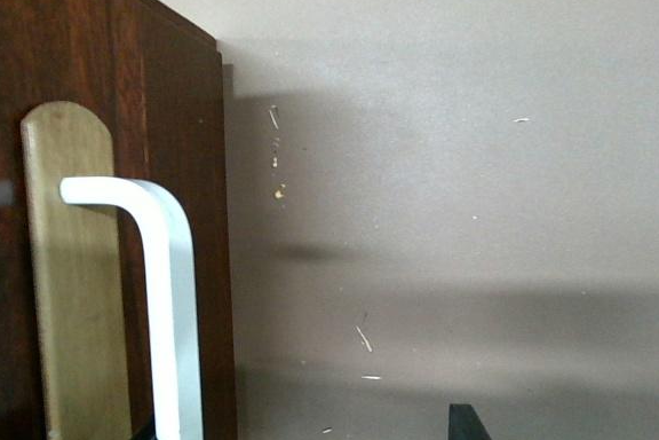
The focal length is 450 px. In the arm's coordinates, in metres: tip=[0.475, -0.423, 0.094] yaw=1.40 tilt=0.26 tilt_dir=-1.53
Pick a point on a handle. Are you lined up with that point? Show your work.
Handle: at (173, 332)
Spot straight below the gripper: (372, 327)
Error right in the image ≈ -0.026 m
Error up in the image ≈ 0.045 m
Image right, in the arm's axes = (cos(yaw), sin(yaw)) = (cos(1.40), sin(1.40)) = (0.170, 0.985)
Image up, in the arm's axes = (-sin(yaw), cos(yaw)) = (-0.985, 0.170)
Move = error right × image right + error up × image up = -0.026 × (0.170, 0.985) + 0.045 × (-0.985, 0.170) = (-0.049, -0.018) m
Goal = tip + move = (0.475, -0.423) + (-0.049, -0.018) = (0.426, -0.441) m
Length of the move = √((-0.049)² + (-0.018)²) = 0.052 m
Lined up (within 0.02 m)? 0.052 ≥ 0.02, so no
